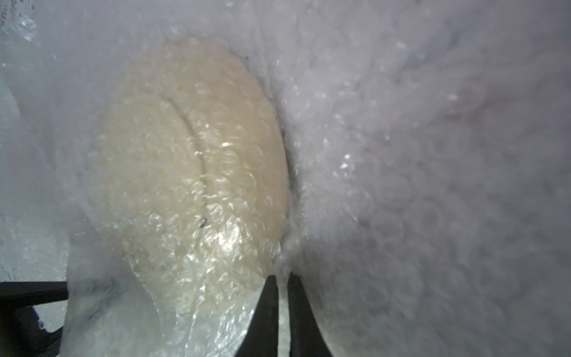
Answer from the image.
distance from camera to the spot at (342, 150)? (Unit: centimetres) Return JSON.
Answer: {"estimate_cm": 8.2}
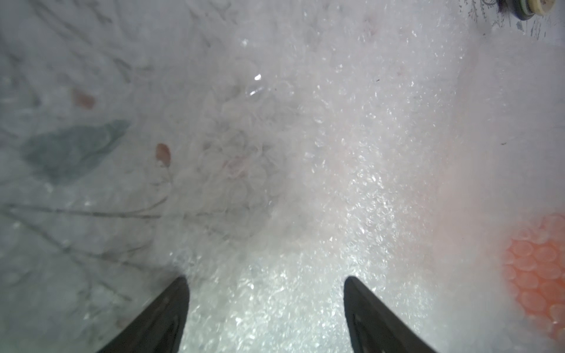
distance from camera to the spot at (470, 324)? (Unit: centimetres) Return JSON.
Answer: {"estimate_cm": 32.9}
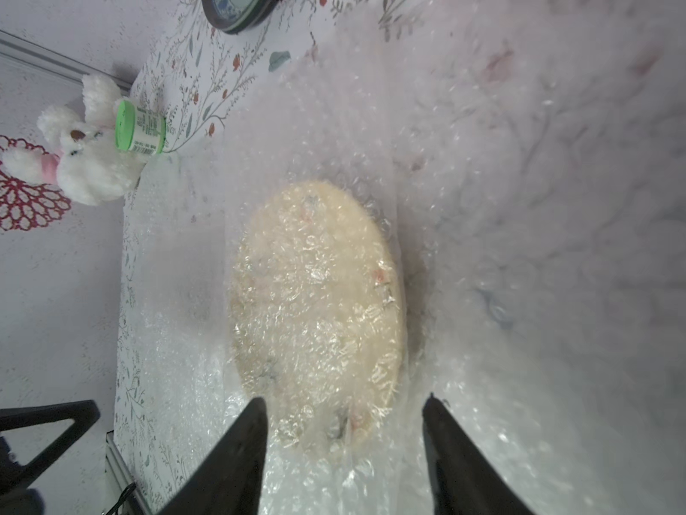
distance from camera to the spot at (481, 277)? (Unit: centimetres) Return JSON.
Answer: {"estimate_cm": 12.8}
